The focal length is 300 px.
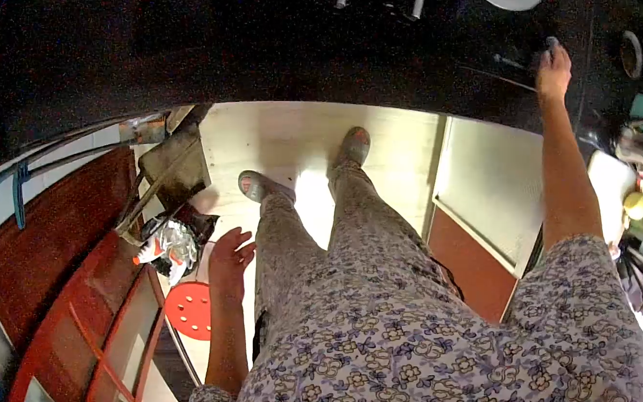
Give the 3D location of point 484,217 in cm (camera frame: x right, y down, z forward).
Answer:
(58.0, 4.9, 95.3)

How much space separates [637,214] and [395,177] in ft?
3.503

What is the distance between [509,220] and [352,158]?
2.097 feet

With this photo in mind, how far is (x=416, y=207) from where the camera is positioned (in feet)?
4.704

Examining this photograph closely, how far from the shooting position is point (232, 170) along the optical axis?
4.105ft

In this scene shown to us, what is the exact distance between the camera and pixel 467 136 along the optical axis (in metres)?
1.044

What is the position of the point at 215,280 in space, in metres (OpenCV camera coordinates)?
(-0.165, 0.112, 0.418)

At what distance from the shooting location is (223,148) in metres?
1.180

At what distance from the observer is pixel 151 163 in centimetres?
110.6

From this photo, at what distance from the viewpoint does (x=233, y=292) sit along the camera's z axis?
42.5cm

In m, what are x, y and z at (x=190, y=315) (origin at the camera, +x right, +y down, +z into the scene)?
(-0.570, 0.441, 1.093)

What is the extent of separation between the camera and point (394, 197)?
1455 mm

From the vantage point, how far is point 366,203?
0.676 metres

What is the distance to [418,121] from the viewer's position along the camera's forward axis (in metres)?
1.328
